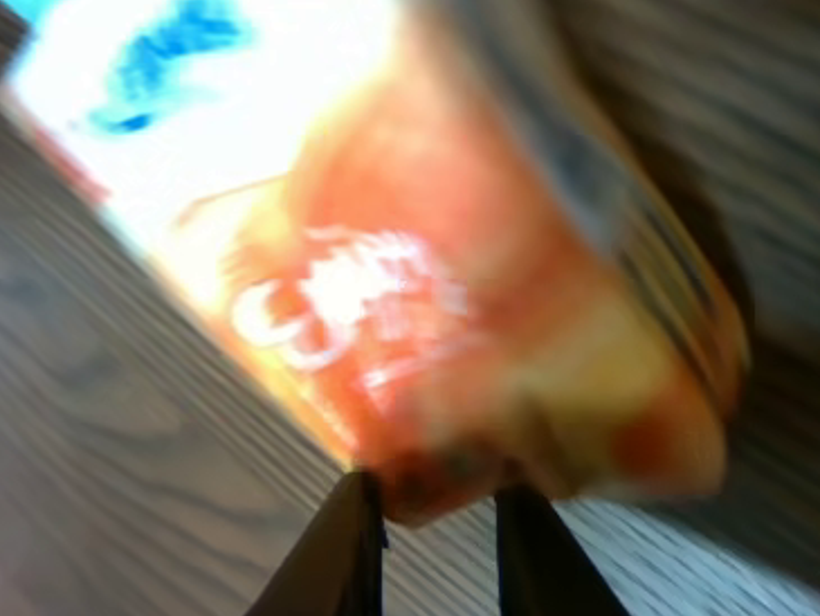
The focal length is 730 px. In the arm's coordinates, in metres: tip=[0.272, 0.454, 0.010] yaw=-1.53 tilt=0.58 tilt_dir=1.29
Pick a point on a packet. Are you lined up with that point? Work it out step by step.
Packet: at (290, 91)
Going straight down, the gripper lands at: (523, 455)
Offset right in the picture: about -0.010 m
Offset up in the picture: about 0.054 m
Picture right, in the arm's axes = (cos(yaw), sin(yaw)) = (cos(-1.53), sin(-1.53)) = (0.041, -0.999)
Picture up, in the arm's axes = (-sin(yaw), cos(yaw)) = (0.999, 0.041)
Move = offset right * picture right + offset up * picture up = -0.010 * (0.041, -0.999) + 0.054 * (0.999, 0.041) = (0.054, 0.012) m
Target = tip + move = (0.272, 0.454) + (0.054, 0.012) = (0.326, 0.466) m
Length of the move = sqrt(0.054^2 + 0.012^2) = 0.055 m
Lined up (within 0.02 m)? 0.055 >= 0.02, so no
